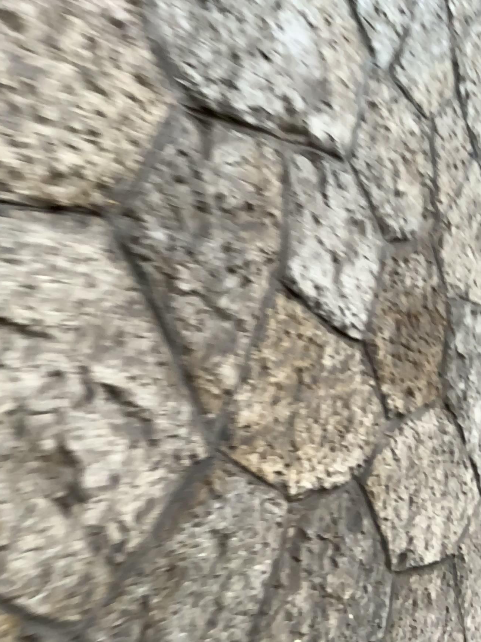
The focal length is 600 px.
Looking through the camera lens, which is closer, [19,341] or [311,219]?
[19,341]

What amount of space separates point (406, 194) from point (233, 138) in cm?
58

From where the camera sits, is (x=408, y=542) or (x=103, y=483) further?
(x=408, y=542)

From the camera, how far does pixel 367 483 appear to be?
4.18 feet

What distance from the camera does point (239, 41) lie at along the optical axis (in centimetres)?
96

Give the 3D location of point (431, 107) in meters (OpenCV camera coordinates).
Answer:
(0.47, -0.53, 1.48)

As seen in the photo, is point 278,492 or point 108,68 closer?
point 108,68

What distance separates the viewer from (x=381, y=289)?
1.30 metres

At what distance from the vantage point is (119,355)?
2.58ft

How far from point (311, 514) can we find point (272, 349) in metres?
0.33

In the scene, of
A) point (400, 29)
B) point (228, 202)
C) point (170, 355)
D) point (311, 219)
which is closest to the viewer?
point (170, 355)

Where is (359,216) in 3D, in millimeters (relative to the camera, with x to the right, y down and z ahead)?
(244, -215, 1232)

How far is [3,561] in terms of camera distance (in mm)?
666

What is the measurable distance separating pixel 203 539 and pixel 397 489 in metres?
0.63

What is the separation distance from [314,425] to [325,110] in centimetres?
60

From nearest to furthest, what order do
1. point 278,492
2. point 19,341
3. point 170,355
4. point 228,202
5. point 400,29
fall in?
point 19,341, point 170,355, point 228,202, point 278,492, point 400,29

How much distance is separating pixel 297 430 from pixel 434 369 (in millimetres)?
561

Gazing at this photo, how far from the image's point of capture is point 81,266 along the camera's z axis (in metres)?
0.75

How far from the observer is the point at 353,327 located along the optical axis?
3.99 feet

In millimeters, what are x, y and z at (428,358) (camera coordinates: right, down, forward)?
(454, 90, 1447)

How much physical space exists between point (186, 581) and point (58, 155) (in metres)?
0.62

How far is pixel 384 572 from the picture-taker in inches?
51.7

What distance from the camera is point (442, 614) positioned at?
1.53 metres
